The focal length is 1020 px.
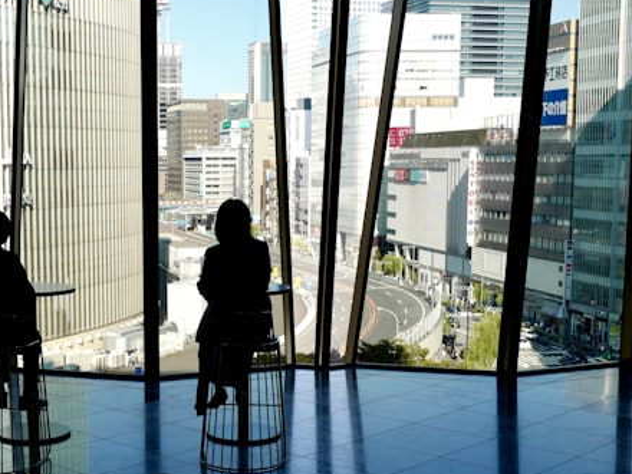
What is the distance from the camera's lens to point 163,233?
28.1 ft

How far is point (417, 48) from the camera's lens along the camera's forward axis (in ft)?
28.8

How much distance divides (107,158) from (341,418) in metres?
3.23

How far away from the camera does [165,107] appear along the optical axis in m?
8.55

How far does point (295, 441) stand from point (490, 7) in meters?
4.08

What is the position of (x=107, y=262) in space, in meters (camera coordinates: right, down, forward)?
(-1.95, 0.23, 9.39)

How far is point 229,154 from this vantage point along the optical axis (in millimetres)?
8934

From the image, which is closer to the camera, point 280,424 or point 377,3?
point 280,424

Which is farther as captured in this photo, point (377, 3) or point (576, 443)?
point (377, 3)

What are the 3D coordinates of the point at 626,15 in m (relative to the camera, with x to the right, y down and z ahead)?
(2.50, -1.79, 8.83)

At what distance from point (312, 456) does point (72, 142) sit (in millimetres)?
4090

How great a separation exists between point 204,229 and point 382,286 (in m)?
2.07

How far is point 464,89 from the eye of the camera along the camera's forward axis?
29.6 feet

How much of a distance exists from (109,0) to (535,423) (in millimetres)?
4770

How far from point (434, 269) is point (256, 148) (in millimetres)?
2005

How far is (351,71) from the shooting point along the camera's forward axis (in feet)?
28.8

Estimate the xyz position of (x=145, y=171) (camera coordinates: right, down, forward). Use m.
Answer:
(-1.42, -0.55, 8.43)

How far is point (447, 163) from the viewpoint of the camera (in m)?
9.34

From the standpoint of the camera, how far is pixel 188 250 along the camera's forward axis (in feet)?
27.9

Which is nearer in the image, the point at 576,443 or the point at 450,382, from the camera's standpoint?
the point at 576,443

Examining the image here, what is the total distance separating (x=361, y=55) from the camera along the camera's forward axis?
8.73 metres
